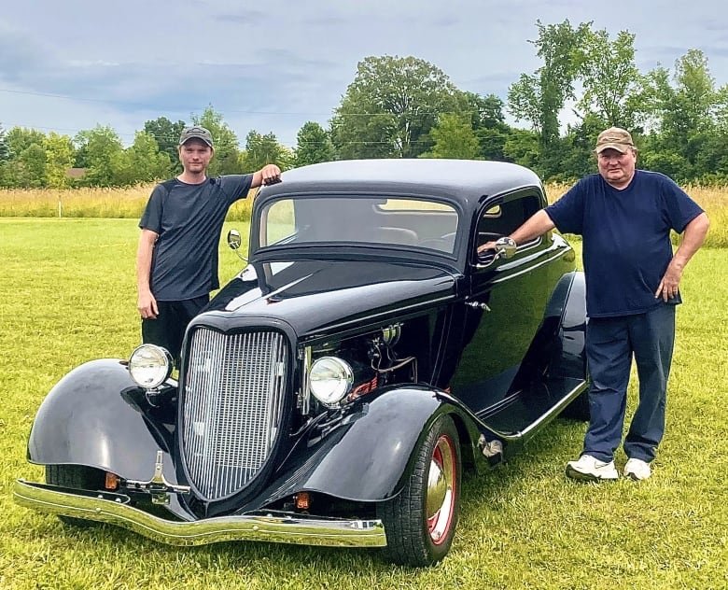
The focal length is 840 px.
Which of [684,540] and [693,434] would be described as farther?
[693,434]

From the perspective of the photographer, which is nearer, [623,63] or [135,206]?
[135,206]

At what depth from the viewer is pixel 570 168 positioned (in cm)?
5753

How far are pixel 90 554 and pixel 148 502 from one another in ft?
1.49

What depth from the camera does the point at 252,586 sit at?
3736 millimetres

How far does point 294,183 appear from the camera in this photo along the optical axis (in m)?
5.58

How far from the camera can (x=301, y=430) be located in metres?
4.00

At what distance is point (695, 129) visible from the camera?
52.5 m

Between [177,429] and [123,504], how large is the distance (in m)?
0.49

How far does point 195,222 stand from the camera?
223 inches

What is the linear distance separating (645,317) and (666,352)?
1.00ft

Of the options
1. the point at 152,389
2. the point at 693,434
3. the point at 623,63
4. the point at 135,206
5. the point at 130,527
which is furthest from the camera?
the point at 623,63

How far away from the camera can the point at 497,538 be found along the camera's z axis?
4.30 metres

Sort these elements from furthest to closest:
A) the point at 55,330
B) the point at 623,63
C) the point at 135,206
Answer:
the point at 623,63
the point at 135,206
the point at 55,330

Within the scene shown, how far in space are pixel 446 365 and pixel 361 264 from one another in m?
0.78

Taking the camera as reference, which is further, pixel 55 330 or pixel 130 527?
pixel 55 330

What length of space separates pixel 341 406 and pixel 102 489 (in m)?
1.37

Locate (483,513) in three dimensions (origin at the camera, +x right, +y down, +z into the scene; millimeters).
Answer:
(659, 1211, 4648)

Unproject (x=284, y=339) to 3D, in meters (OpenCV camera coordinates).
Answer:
(-0.38, 0.21, 3.95)

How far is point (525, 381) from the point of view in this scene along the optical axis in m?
5.87

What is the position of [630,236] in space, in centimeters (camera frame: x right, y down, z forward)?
(163, -36, 513)

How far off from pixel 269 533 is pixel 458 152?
62.2m

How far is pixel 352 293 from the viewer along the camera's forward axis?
4.44m
